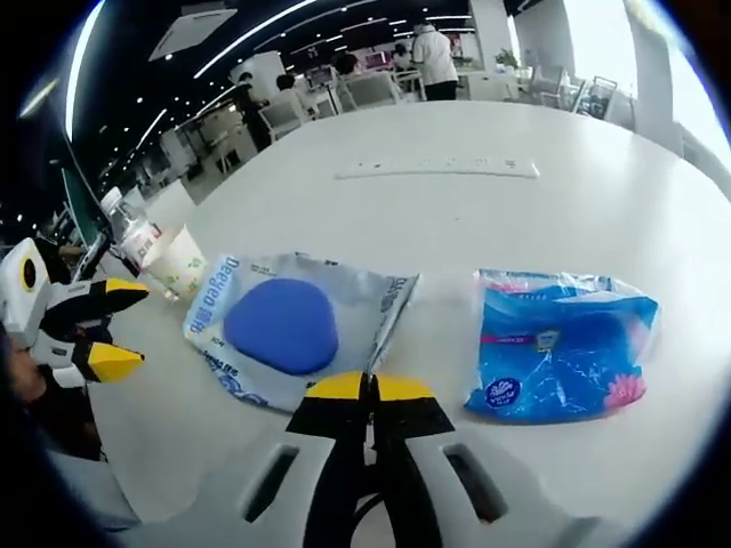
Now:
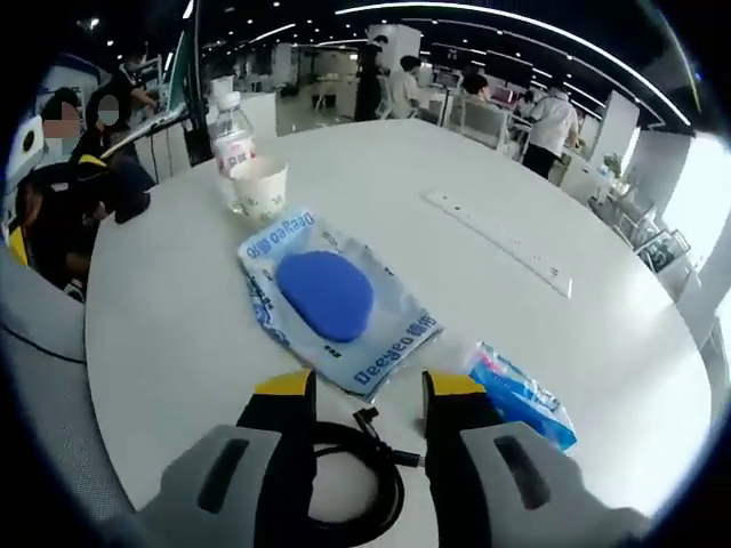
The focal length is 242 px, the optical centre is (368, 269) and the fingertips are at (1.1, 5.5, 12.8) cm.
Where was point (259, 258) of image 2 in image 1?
[205, 329]
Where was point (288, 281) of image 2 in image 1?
[239, 336]
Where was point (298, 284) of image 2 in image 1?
[250, 333]
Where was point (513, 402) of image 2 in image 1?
[563, 309]
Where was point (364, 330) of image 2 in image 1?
[338, 340]
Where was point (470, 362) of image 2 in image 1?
[479, 298]
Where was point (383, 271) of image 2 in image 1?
[325, 266]
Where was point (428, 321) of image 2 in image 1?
[398, 283]
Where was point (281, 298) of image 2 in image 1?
[241, 357]
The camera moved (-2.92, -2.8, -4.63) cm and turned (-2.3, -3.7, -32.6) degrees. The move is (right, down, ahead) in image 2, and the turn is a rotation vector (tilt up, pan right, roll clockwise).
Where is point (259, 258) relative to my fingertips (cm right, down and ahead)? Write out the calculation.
Match in image 1: (205, 329)
Lens distortion: too large to triangulate
Estimated depth ~ 24.4 cm
Right of the camera ~ -11.9 cm
Down from the camera ~ -1.2 cm
Offset = (right, down, depth) - fingertips = (-11.9, -1.2, 24.4) - (1.1, 5.5, 12.8) = (-13.0, -6.7, 11.6) cm
Is that point where the fingertips would close? no
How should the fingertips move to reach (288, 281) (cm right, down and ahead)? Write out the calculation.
Match in image 1: (239, 336)
Lens distortion: too large to triangulate
Estimated depth ~ 22.7 cm
Right of the camera ~ -7.9 cm
Down from the camera ~ 1.2 cm
Offset = (right, down, depth) - fingertips = (-7.9, 1.2, 22.7) - (1.1, 5.5, 12.8) = (-9.0, -4.3, 9.9) cm
Is that point where the fingertips would close? no
